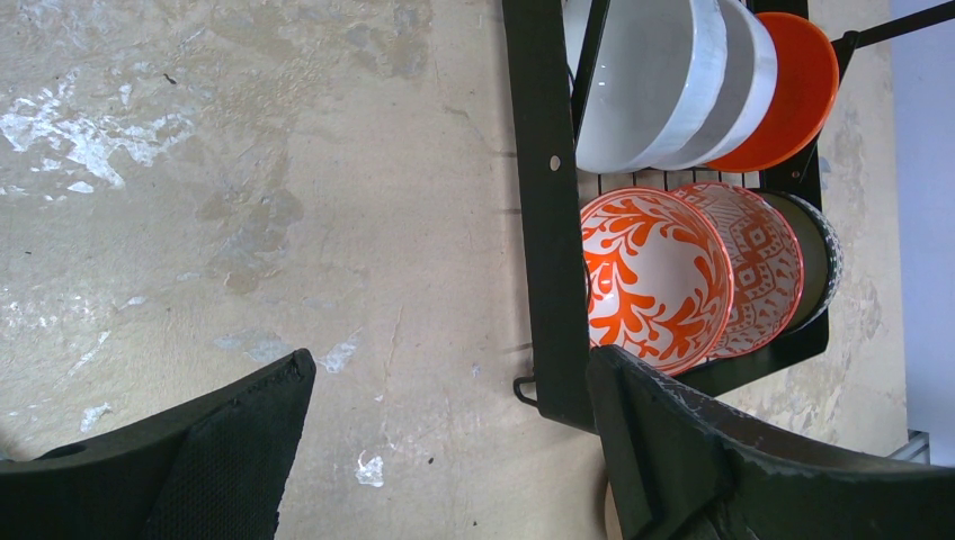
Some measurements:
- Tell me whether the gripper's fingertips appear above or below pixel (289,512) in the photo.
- The gripper's fingertips appear above pixel (289,512) in the photo.
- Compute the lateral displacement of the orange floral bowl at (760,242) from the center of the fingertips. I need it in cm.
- About 18.4 centimetres to the right, I think.
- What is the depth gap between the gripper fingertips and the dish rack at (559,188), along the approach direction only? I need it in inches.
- 5.2 inches.
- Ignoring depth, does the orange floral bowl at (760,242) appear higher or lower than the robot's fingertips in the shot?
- In the shot, the orange floral bowl at (760,242) appears higher than the robot's fingertips.
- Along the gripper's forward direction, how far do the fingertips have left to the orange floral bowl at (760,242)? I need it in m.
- About 0.140 metres along the axis.
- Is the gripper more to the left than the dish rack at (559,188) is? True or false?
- true
